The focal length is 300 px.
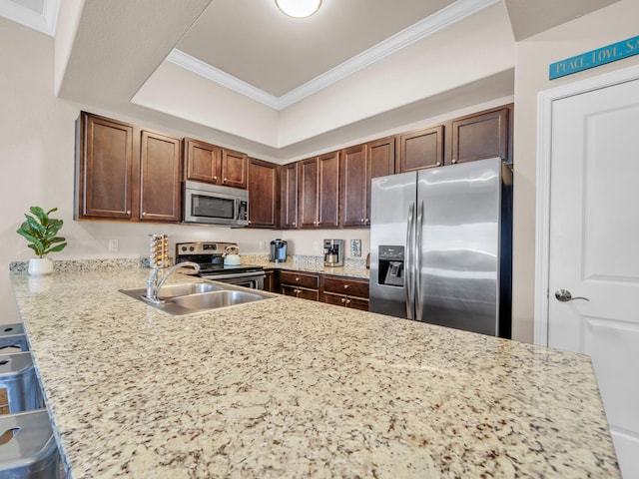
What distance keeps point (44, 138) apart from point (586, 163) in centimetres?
395

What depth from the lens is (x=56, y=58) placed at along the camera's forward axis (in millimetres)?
2490

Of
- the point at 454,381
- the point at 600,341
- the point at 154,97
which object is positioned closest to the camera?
the point at 454,381

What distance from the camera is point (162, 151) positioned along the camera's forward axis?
2902mm

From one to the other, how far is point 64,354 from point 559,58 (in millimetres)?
2628

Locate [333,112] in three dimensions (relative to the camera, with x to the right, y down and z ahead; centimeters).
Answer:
(16, -142, 329)

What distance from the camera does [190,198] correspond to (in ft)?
10.00

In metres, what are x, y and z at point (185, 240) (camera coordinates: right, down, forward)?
(-1.56, 0.02, 3.42)

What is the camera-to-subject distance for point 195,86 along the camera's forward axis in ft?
10.3

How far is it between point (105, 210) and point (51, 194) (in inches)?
19.5

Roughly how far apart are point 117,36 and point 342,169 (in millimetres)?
2209

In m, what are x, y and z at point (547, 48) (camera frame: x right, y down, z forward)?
(1.36, -1.14, 1.76)

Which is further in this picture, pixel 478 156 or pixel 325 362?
pixel 478 156

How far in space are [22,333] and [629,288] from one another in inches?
123

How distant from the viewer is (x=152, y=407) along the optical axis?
503 mm

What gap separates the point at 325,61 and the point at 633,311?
3.09 m

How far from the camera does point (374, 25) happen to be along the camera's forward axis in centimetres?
253

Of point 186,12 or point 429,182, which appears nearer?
point 186,12

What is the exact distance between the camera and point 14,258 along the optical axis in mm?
2395

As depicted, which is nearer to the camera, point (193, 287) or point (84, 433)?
point (84, 433)

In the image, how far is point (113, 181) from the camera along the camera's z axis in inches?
103

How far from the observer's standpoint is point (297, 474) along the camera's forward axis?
363mm

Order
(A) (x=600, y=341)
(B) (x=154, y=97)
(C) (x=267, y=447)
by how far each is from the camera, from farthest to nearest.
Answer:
1. (B) (x=154, y=97)
2. (A) (x=600, y=341)
3. (C) (x=267, y=447)
